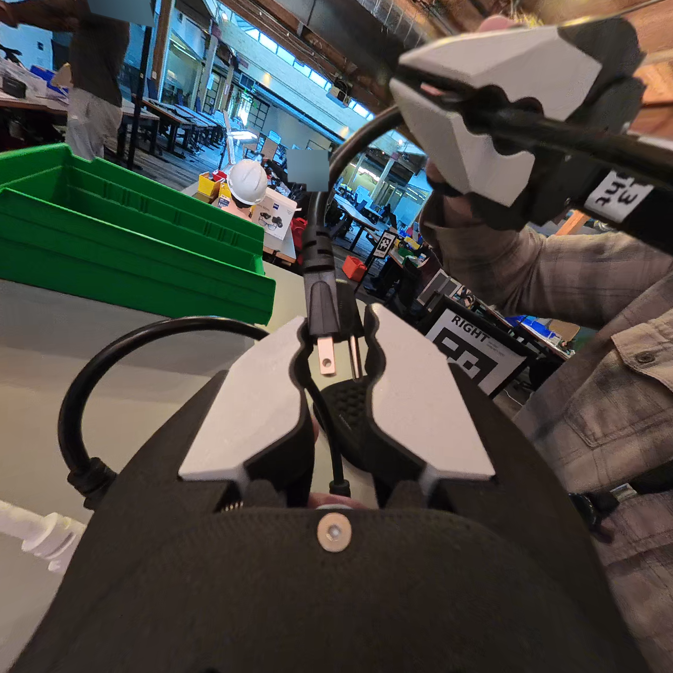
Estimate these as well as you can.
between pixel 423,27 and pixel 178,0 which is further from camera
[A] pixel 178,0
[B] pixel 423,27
[A] pixel 178,0
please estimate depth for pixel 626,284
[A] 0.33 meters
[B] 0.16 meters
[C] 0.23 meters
[A] 0.33 meters
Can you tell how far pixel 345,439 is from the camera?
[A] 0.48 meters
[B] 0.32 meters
[B] 0.32 meters
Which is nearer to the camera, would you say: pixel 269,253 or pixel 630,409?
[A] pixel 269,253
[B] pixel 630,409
[B] pixel 630,409
